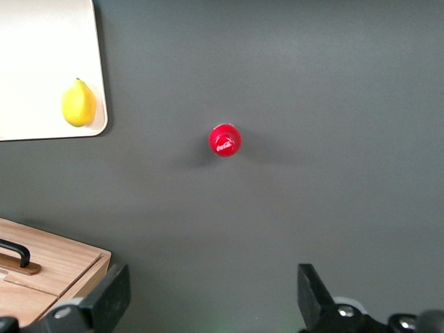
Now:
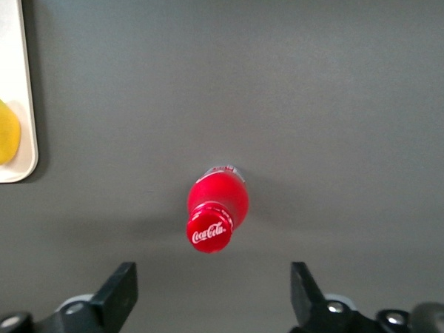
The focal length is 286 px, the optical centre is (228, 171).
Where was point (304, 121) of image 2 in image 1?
[275, 96]
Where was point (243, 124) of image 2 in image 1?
[237, 98]
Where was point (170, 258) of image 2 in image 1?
[192, 183]
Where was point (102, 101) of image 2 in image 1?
[148, 83]
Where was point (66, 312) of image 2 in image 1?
on the gripper
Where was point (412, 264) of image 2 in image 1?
[341, 185]
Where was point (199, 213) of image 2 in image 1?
[217, 139]
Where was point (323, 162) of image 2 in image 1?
[286, 121]
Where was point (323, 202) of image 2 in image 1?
[287, 146]
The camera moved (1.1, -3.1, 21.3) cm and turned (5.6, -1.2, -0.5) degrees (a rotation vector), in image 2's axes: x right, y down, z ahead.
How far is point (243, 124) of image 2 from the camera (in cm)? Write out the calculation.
Same point in image 1: (237, 98)
Lens distortion: small
With the camera's turn undone = (237, 98) rotated by (-5.6, 1.2, 0.5) degrees = (243, 127)
Disparity in y = 127 − 124 = 3 px, too small to triangulate
Depth by eye ≈ 33.8 cm
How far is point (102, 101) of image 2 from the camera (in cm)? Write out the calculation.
Same point in image 1: (148, 83)
Lens distortion: small
With the camera's turn undone = (148, 83) rotated by (-5.6, 1.2, 0.5) degrees = (157, 113)
Disparity in x = 157 − 102 = 55 px
Pixels from centre = 157 − 228 = -71 px
Depth = (focal length × move right − pixels from centre × move ahead) ÷ disparity = (286 × 1.1 − (-71) × 21.3) ÷ 55 = (314.6 − (-1512.3)) ÷ 55 = 1826.9 ÷ 55 = 33.2 cm
